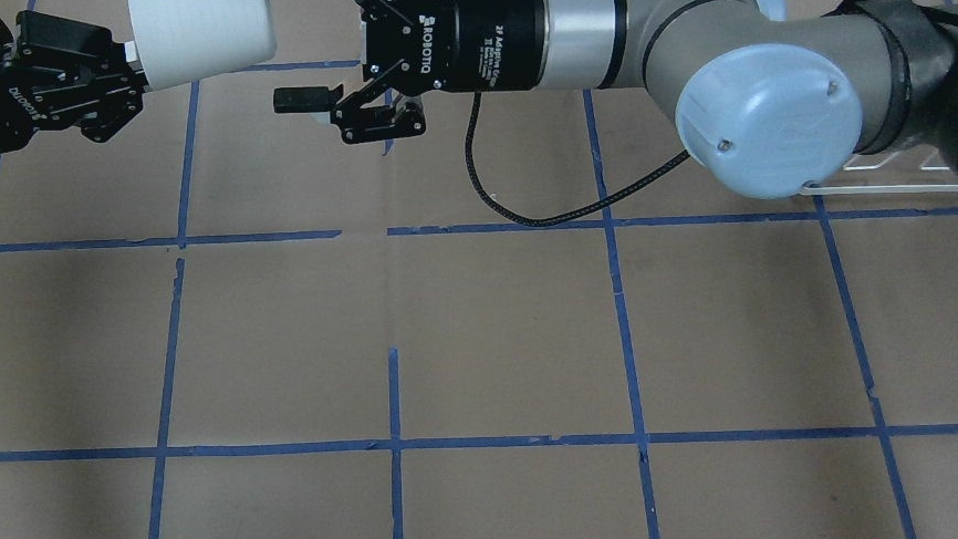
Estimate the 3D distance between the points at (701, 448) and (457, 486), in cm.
24.5
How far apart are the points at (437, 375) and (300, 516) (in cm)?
19.7
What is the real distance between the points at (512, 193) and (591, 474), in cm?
32.1
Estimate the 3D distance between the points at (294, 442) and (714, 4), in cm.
56.1
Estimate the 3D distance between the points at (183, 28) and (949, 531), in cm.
81.2
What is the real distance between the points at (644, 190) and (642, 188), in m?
0.005
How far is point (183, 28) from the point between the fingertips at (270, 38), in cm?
5.6
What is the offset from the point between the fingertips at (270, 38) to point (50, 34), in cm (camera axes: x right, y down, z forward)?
-13.9, 0.0, -0.9
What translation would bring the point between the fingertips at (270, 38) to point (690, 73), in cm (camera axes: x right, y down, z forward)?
23.6, 4.2, -8.8
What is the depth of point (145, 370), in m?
0.831
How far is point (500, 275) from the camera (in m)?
0.858
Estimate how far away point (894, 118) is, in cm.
40.0
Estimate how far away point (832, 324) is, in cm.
81.2
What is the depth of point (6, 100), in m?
0.524
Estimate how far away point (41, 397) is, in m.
0.826
